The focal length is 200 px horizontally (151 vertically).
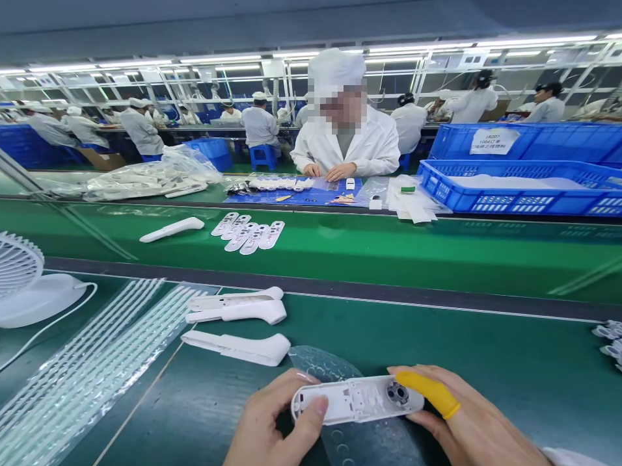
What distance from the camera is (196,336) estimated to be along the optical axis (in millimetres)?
281

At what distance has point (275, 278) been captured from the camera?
1.251 feet

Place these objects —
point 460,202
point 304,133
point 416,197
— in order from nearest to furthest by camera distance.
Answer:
point 460,202 → point 416,197 → point 304,133

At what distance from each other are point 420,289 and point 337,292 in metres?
0.144

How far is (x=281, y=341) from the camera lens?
263 millimetres

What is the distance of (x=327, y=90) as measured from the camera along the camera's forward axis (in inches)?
26.58

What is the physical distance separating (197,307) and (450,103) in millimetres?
3436

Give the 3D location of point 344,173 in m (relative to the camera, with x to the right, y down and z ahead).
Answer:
(0.141, -0.334, 0.837)

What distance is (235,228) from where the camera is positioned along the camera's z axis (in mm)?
538

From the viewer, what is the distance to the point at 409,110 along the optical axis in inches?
91.10

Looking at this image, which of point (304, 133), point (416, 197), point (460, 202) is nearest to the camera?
point (460, 202)

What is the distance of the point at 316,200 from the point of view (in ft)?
2.204

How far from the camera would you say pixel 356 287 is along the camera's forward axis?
1.137 ft

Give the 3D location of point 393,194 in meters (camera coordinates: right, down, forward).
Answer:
(0.289, -0.180, 0.693)

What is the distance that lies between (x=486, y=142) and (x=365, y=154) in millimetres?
1092

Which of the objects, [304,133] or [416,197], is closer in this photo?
[416,197]

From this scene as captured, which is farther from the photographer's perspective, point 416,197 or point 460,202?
point 416,197

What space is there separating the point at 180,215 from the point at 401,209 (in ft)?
2.871

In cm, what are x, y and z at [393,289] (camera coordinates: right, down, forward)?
(14.2, 12.9, 34.1)

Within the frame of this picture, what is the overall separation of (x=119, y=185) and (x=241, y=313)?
77.4cm

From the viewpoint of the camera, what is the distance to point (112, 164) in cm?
346.9

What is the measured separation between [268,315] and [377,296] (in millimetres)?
175
